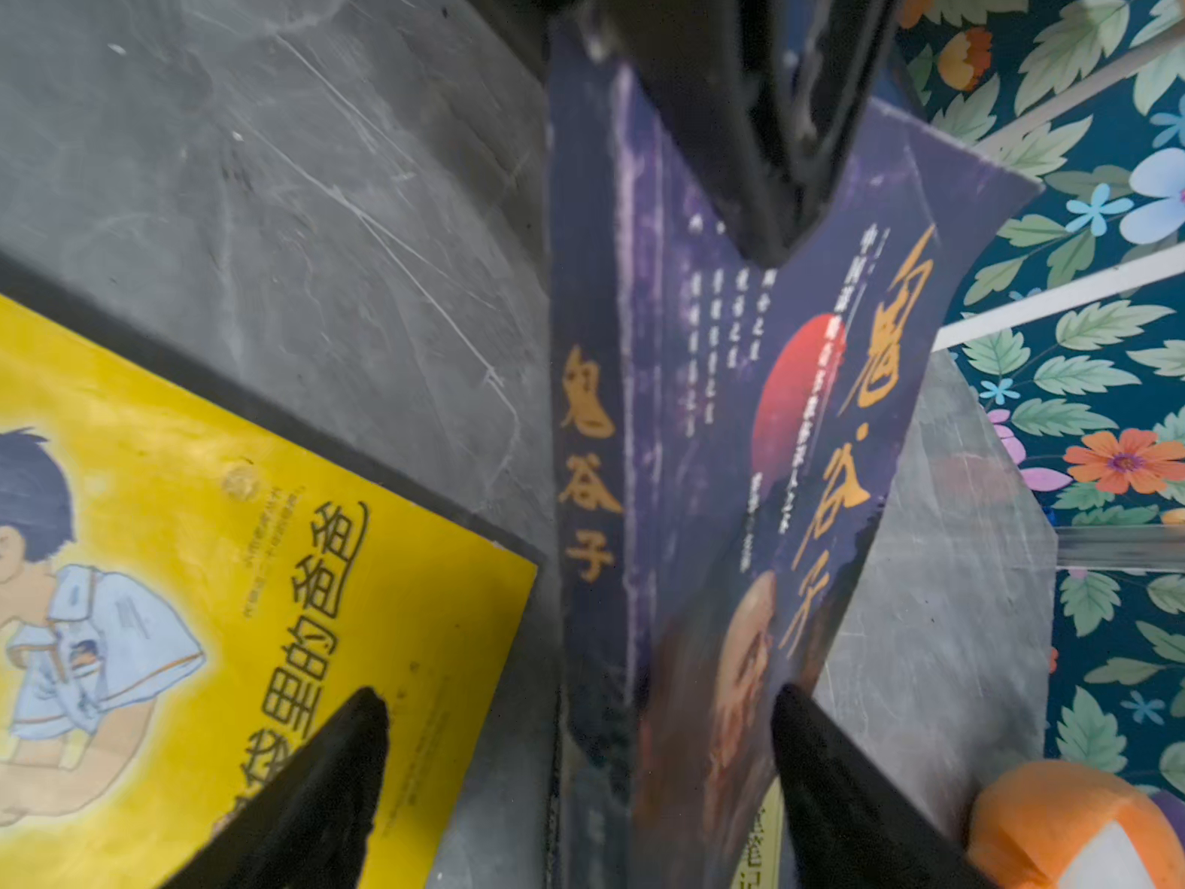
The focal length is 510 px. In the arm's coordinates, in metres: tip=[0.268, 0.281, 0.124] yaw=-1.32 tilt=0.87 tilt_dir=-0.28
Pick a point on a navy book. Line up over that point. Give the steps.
Navy book: at (794, 424)
Where the gripper would land: (422, 643)
Gap right in the image ≈ 0.043 m
Gap up in the image ≈ 0.052 m
Image right, in the arm's axes = (cos(yaw), sin(yaw)) = (cos(-1.32), sin(-1.32)) = (0.248, -0.969)
Image up, in the arm's axes = (-sin(yaw), cos(yaw)) = (0.969, 0.248)
Move = gap right × image right + gap up × image up = 0.043 × (0.248, -0.969) + 0.052 × (0.969, 0.248) = (0.061, -0.029) m
Target = tip + move = (0.268, 0.281) + (0.061, -0.029) = (0.329, 0.252) m
Distance to move = √(0.061² + (-0.029)²) = 0.068 m
Lined up before the move (within 0.02 m)? 0.068 ≥ 0.02, so no
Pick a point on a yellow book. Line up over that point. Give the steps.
Yellow book: at (53, 454)
Where the gripper would land: (422, 643)
Gap right in the image ≈ -0.101 m
Gap up in the image ≈ 0.051 m
Image right, in the arm's axes = (cos(yaw), sin(yaw)) = (cos(-1.32), sin(-1.32)) = (0.248, -0.969)
Image up, in the arm's axes = (-sin(yaw), cos(yaw)) = (0.969, 0.248)
Move = gap right × image right + gap up × image up = -0.101 × (0.248, -0.969) + 0.051 × (0.969, 0.248) = (0.024, 0.111) m
Target = tip + move = (0.268, 0.281) + (0.024, 0.111) = (0.292, 0.392) m
Distance to move = √(0.024² + 0.111²) = 0.114 m
Lined up before the move (within 0.02 m)? 0.114 ≥ 0.02, so no
